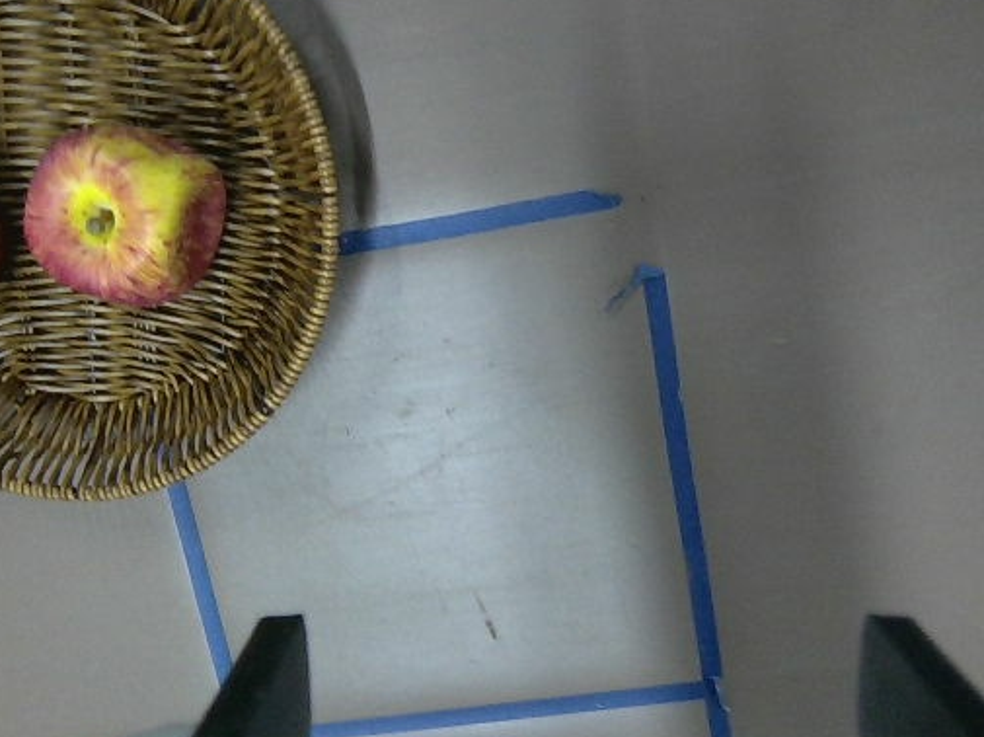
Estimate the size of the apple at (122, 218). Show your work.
True span ≈ 6.7 cm
Opposite edges: (96, 297), (152, 130)
Span in the image = √((152 − 96)² + (297 − 130)²) = 176 px
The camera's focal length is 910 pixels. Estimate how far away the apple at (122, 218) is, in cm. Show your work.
Depth = focal length × true span / span in the image = 910 × 6.7 / 176 = 34.6 cm
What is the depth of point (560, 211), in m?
0.393
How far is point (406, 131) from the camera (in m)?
0.390
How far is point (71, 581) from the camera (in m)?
0.454
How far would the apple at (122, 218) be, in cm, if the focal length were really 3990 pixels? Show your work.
Depth = focal length × true span / span in the image = 3990 × 6.7 / 176 = 151.9 cm
